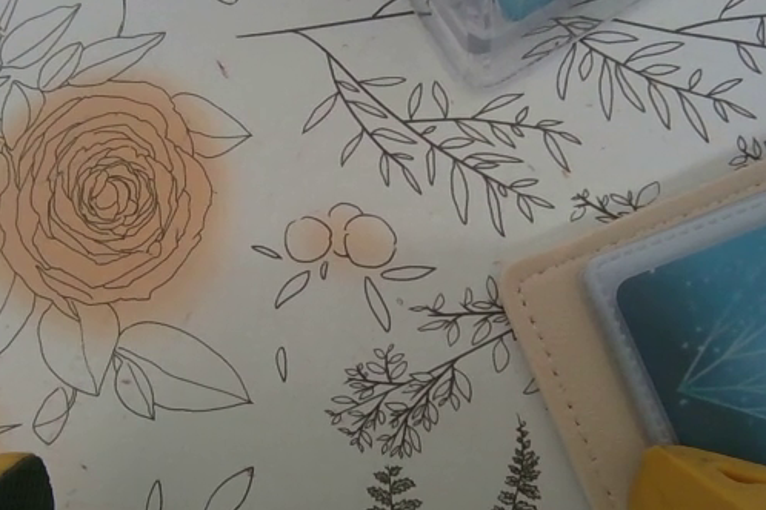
**Scanning the camera image from right to left, does the teal credit card @ x=740, y=347 show up later than the gripper?
A) yes
B) no**
B) no

**To separate the teal credit card @ x=740, y=347 from the gripper, is it good advice to move the teal credit card @ x=740, y=347 toward the camera image's right?
A) yes
B) no**
A) yes

